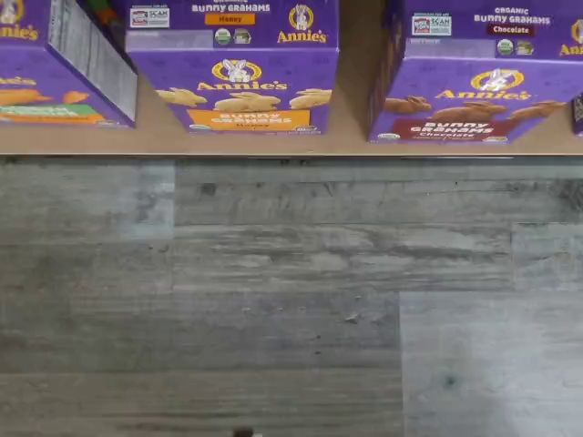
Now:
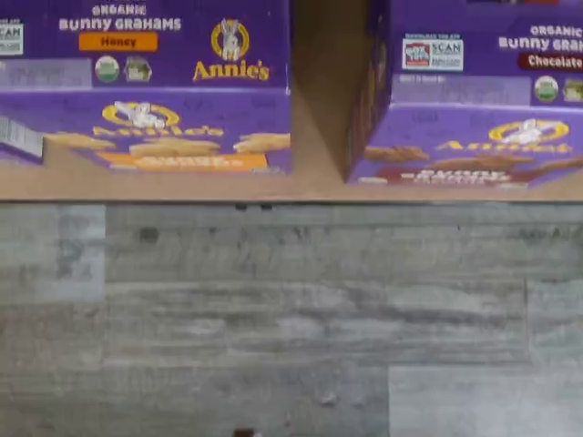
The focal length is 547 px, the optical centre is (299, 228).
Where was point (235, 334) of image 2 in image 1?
[277, 267]
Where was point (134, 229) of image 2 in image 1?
[197, 185]
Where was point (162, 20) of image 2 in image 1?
[258, 5]
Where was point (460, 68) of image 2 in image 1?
[449, 34]
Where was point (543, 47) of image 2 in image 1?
[502, 21]
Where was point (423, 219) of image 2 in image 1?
[427, 176]
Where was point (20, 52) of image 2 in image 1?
[167, 25]
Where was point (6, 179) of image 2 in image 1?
[106, 138]
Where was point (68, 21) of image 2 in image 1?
[198, 6]
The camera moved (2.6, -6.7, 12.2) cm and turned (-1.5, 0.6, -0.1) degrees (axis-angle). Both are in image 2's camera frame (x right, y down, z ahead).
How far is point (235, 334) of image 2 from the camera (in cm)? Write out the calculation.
Same point in image 1: (277, 267)
Lens distortion: small
With the camera's turn undone = (277, 267) rotated by (1.5, -0.6, 0.1) degrees = (271, 253)
Disparity in y = 253 - 334 = -81 px
Pixels from centre = 253 - 228 = 25 px
Depth = (focal length · move down - pixels from centre · move ahead) / disparity = (547 · (-6.7) - 25 · 12.2) / (-81) = (-3664.9 - 305) / (-81) = -3969.9 / (-81) = 49.0 cm
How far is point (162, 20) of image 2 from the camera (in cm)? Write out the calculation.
Same point in image 1: (258, 5)
Lens distortion: small
With the camera's turn undone = (258, 5) rotated by (1.5, -0.6, 0.1) degrees = (252, -12)
Disparity in x = 252 - 162 = 90 px
Pixels from centre = 252 - 299 = -47 px
Depth = (focal length · move right - pixels from centre · move ahead) / disparity = (547 · 2.6 - (-47) · 12.2) / 90 = (1422.2 - (-573.4)) / 90 = 1995.6 / 90 = 22.2 cm
